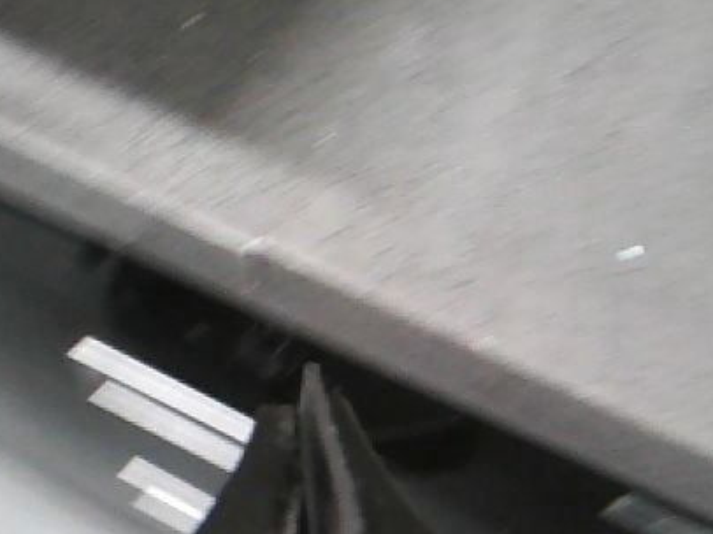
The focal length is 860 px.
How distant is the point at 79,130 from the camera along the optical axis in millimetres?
365

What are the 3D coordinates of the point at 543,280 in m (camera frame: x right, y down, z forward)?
(0.072, 0.005, 0.340)

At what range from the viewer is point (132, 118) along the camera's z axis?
36.9 centimetres

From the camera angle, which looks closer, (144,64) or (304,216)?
(304,216)

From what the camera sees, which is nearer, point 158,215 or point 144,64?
point 158,215

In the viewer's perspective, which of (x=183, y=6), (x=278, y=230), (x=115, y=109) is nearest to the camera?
(x=278, y=230)

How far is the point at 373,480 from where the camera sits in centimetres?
9.2

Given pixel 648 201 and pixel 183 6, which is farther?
pixel 183 6

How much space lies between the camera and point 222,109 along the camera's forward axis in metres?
0.374

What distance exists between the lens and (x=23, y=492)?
1.141 meters

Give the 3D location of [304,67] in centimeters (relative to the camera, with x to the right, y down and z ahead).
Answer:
(-2.3, -9.1, 38.9)

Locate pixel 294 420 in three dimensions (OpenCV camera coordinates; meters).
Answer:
(-0.008, 0.019, 0.109)

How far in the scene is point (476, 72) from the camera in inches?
15.51

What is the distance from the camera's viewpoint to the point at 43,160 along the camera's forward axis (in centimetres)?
36.8

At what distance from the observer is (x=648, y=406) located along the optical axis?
12.47 inches

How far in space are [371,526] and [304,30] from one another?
13.60 inches

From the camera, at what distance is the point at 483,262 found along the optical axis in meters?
0.343

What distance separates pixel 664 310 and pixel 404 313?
0.319 feet

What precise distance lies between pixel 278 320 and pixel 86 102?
128 mm

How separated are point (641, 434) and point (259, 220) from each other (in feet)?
0.532

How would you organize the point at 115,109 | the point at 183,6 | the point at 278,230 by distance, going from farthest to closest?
the point at 183,6
the point at 115,109
the point at 278,230

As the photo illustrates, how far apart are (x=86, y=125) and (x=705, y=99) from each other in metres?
0.272
